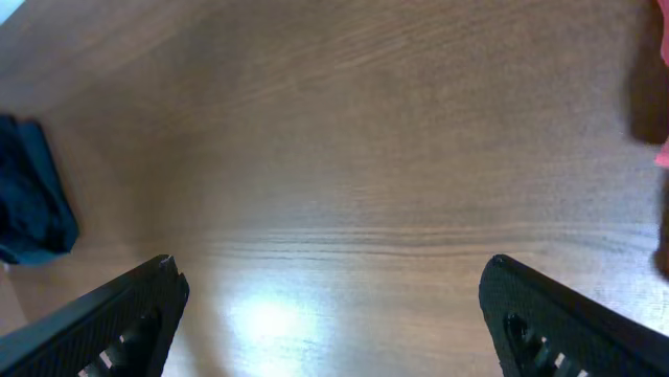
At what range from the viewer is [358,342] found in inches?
14.43

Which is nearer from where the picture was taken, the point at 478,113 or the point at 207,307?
the point at 478,113

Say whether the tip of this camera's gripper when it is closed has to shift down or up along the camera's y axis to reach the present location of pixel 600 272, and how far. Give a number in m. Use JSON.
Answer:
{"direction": "down", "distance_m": 0.027}

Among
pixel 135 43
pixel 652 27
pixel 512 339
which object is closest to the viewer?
pixel 512 339

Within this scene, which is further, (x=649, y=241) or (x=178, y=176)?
(x=178, y=176)

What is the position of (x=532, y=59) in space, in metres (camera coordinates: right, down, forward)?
(0.139, -0.089, 0.233)

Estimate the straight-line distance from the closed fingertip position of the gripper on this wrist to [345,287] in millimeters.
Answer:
271

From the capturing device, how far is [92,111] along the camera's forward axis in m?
0.498

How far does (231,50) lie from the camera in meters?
0.352

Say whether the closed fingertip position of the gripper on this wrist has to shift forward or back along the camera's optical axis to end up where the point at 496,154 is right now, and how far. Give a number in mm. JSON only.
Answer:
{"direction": "forward", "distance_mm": 163}

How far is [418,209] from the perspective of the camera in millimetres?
298

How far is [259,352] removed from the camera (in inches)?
17.68

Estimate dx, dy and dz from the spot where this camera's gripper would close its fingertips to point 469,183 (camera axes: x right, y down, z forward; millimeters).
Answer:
(112, -38, 178)

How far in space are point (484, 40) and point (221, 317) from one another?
0.451m

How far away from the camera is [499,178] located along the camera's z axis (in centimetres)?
26.1

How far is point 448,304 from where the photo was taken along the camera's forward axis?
12.03 inches

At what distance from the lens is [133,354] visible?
8.1cm

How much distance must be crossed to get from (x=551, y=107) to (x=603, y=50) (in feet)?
0.139

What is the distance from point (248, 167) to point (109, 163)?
27.7cm

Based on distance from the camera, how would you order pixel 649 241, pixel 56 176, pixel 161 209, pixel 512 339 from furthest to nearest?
pixel 56 176 > pixel 161 209 > pixel 649 241 > pixel 512 339

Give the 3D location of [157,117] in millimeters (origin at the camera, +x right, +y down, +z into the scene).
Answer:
(-223, -89, 433)

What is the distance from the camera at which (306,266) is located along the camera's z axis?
0.374 meters

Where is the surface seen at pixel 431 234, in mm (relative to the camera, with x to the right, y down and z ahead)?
(88, 41, 298)

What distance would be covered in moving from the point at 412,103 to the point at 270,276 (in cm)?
25.7

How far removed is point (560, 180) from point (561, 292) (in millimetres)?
211

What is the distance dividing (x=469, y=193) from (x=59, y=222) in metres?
0.663

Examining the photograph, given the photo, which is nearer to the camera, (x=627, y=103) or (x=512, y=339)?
(x=512, y=339)
